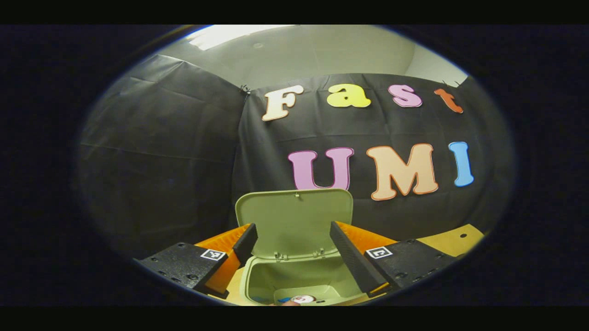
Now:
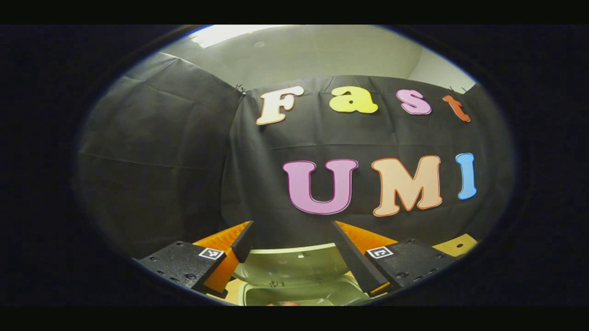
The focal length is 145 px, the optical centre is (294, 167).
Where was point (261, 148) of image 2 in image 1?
[268, 141]
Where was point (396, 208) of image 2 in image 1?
[393, 192]
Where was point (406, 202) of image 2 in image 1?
[402, 186]
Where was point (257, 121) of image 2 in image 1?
[263, 117]
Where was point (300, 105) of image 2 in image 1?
[300, 101]
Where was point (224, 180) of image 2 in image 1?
[234, 171]
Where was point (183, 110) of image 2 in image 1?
[196, 109]
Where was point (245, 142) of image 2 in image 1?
[253, 137]
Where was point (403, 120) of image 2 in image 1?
[395, 113]
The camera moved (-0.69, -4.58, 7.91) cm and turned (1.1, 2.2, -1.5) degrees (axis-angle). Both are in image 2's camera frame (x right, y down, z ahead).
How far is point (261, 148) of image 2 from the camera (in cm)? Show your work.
In image 1: (268, 141)
Lens distortion: small
With the camera's turn undone = (268, 141) rotated by (-1.1, -2.2, 1.5) degrees = (263, 143)
Disparity in y = 143 - 148 = -5 px, too small to triangulate
Depth ≈ 72.7 cm
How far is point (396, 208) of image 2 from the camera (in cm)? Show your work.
In image 1: (393, 192)
Lens distortion: too large to triangulate
Depth ≈ 46.8 cm
